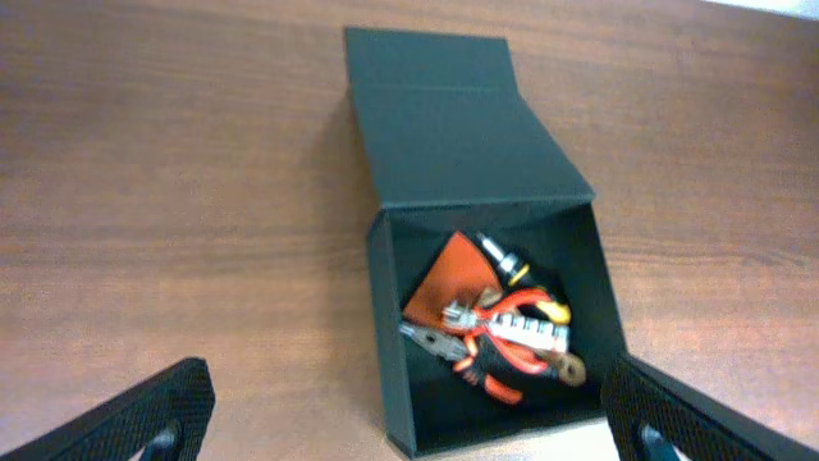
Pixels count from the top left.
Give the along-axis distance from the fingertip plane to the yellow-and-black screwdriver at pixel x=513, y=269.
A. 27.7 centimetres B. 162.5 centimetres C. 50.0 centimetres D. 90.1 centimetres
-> A
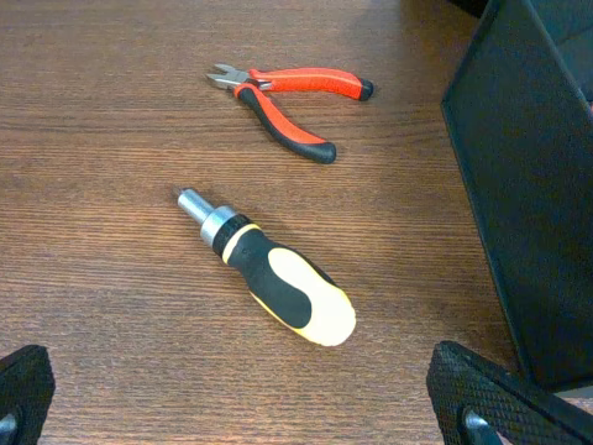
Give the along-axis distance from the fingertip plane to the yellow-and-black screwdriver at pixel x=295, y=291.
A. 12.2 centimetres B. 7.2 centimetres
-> B
